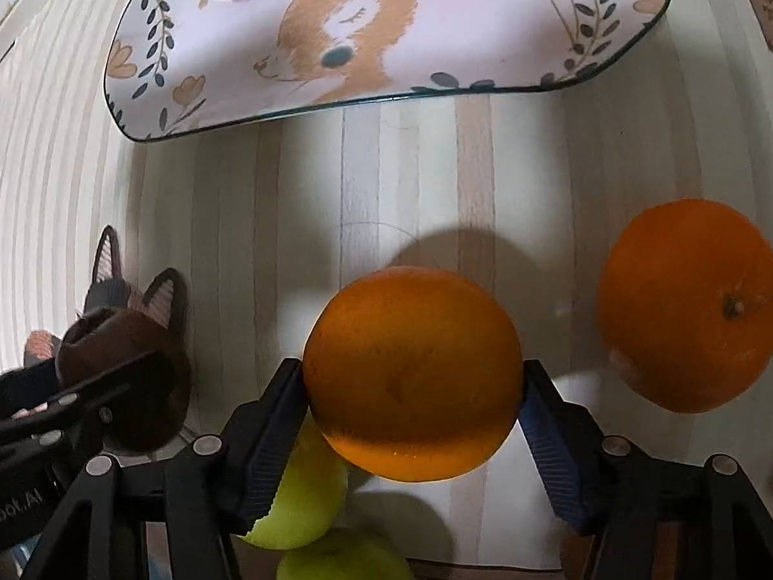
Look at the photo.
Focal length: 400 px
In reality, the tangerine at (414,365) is 6 centimeters wide.
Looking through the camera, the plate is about 14 centimeters away.
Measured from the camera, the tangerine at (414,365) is 9 centimeters away.
